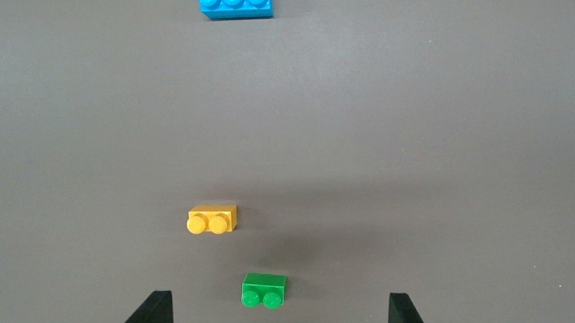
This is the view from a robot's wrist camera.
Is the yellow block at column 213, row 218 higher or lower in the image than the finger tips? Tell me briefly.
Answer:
In the image, the yellow block at column 213, row 218 appears higher than the finger tips.
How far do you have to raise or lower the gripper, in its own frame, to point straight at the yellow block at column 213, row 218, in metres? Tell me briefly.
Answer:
You'd move 0.047 metres down.
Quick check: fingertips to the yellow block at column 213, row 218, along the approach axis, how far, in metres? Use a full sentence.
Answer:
For the fingertips to be even with the yellow block at column 213, row 218, the arm must advance 0.348 metres.
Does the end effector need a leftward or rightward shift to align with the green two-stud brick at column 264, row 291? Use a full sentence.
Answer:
To center on the green two-stud brick at column 264, row 291, the arm must translate left.
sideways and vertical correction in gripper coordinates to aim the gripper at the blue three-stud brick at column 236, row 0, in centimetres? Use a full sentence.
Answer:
It's 7.9 centimetres left and 24.5 centimetres up in the gripper's frame.
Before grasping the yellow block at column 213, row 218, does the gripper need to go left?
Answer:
Yep
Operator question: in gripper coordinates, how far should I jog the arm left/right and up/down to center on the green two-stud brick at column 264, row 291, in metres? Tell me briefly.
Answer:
Move 0.051 metres left and 0.159 metres down.
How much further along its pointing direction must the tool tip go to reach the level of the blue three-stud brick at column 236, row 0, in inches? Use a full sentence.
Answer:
Measured along the approach axis, the fingertips are short of the blue three-stud brick at column 236, row 0 by 13.1 inches.
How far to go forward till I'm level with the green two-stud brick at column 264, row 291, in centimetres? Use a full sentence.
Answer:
The axial distance from the jaws to the green two-stud brick at column 264, row 291 is 36.0 centimetres.
